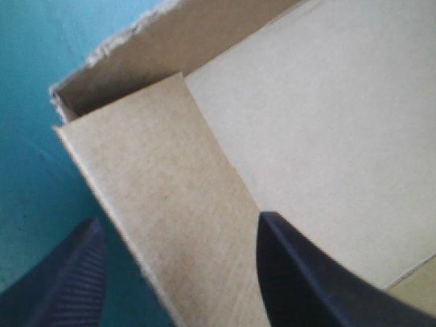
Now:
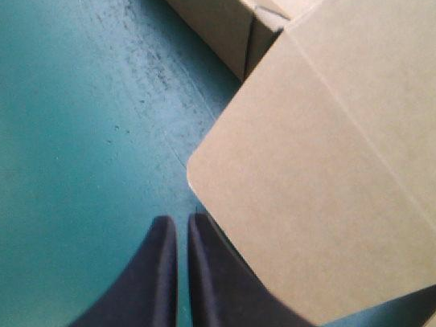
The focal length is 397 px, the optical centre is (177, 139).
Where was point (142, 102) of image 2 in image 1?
out of view
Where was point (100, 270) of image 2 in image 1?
out of view
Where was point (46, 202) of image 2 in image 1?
out of view
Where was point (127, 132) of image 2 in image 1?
out of view
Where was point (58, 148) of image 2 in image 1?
out of view
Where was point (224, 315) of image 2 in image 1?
on the gripper
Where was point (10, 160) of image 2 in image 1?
out of view
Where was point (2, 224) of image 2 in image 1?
out of view
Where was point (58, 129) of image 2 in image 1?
out of view
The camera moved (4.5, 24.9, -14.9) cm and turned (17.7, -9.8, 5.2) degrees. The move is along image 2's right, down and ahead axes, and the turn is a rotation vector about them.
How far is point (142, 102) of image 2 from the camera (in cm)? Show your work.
In image 1: out of view, so can't triangulate
Depth ≈ 32.8 cm
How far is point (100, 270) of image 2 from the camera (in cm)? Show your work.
In image 1: out of view, so can't triangulate
Depth ≈ 28.6 cm
